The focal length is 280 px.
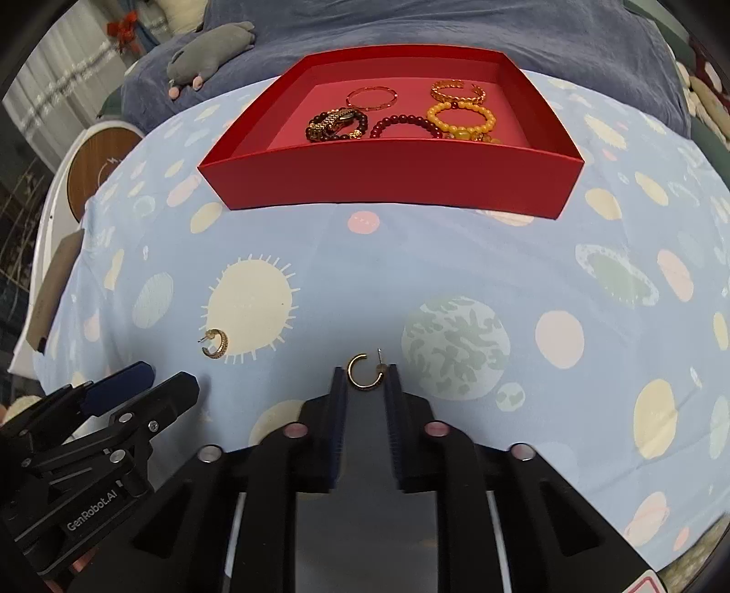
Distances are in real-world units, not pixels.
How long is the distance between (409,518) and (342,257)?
137 mm

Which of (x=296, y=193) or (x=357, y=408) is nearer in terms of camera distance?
(x=357, y=408)

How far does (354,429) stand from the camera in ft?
0.39

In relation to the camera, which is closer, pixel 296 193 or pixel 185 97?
pixel 296 193

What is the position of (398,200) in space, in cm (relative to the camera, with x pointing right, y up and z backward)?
(1.9, 6.5, -16.3)

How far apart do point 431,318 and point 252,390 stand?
0.318ft

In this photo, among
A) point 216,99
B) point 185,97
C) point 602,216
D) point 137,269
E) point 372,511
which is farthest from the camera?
point 185,97

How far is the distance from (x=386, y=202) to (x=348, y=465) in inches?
5.79

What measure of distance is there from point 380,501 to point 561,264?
154 millimetres

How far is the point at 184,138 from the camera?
306mm

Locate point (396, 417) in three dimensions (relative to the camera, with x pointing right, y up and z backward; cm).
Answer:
(0.9, -3.5, -8.6)

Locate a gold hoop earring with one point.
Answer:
[215, 342]

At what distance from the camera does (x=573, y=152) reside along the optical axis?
0.11 m

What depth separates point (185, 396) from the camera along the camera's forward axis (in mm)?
114

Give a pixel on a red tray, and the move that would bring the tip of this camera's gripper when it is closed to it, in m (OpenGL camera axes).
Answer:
(392, 182), offset (0.013, 0.108, -0.021)

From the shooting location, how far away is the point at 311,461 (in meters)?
0.07

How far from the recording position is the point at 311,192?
0.550 ft

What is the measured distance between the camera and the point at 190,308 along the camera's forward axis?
0.529ft

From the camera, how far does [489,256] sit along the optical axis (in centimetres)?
14.1
